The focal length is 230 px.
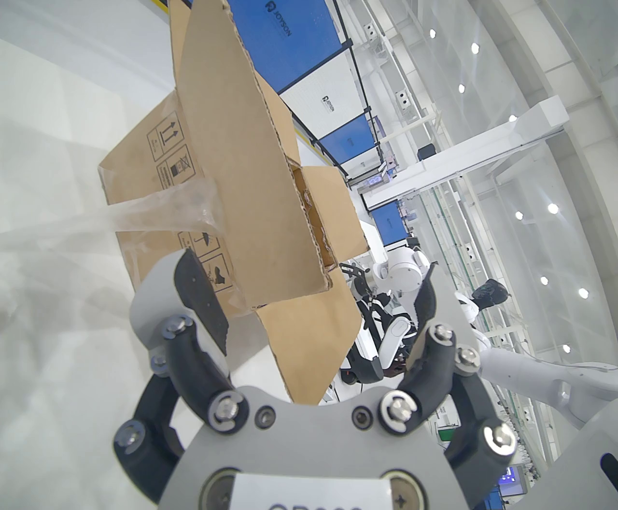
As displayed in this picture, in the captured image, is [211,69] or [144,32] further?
[144,32]

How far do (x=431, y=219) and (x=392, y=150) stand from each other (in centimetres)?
230.8

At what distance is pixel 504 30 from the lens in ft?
13.059

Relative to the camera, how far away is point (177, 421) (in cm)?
26.3

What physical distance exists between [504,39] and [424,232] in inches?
181.77

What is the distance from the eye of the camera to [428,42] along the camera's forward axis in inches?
213.42

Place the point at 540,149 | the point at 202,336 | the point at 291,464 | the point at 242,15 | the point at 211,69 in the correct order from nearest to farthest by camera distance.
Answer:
the point at 291,464 → the point at 202,336 → the point at 211,69 → the point at 242,15 → the point at 540,149

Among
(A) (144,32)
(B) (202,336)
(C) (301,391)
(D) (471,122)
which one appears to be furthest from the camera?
(D) (471,122)

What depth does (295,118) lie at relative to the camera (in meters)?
3.356

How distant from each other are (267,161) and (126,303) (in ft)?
0.823

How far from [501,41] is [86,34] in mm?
6731

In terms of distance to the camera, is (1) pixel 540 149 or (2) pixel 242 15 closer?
(2) pixel 242 15

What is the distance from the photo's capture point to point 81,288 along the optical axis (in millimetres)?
226

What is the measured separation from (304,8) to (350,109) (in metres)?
1.744

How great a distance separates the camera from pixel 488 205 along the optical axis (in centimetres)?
595.6

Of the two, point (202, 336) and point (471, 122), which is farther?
point (471, 122)

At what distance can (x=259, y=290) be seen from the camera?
0.183 m

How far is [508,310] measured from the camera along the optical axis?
5857 millimetres

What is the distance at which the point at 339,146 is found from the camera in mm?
4394

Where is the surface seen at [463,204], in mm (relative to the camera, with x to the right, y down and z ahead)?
(4117, -1419, 6316)

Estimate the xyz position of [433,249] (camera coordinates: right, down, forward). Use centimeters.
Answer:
(352.0, -15.2, 683.5)

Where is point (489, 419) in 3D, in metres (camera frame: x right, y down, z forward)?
(0.051, 0.049, 0.063)

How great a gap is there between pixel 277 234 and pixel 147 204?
0.123 m
